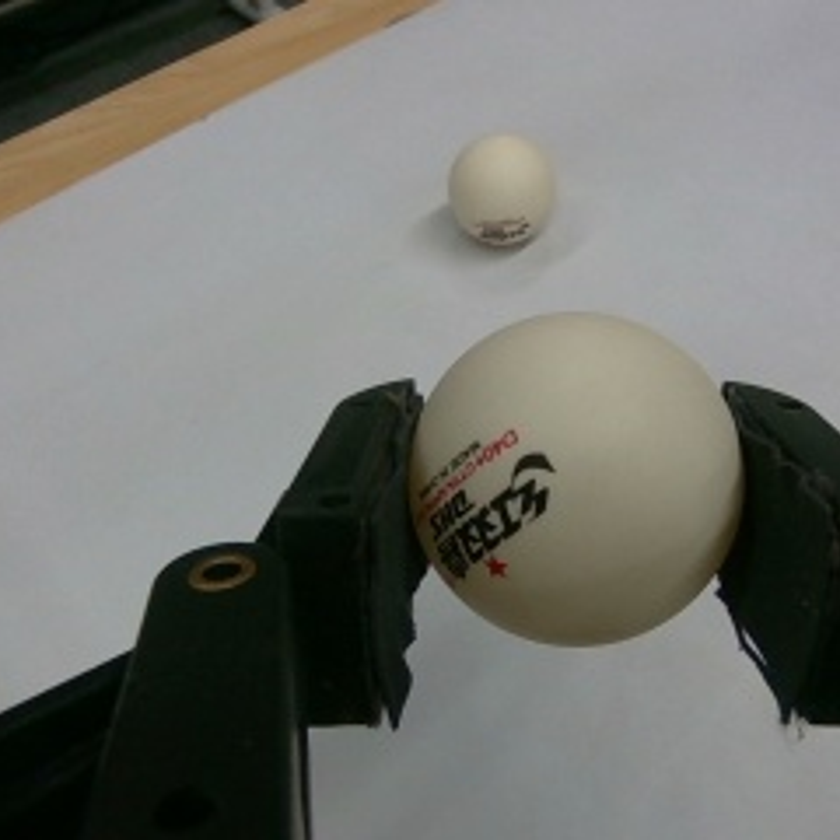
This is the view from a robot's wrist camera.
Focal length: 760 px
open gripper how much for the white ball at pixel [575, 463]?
3.3 centimetres

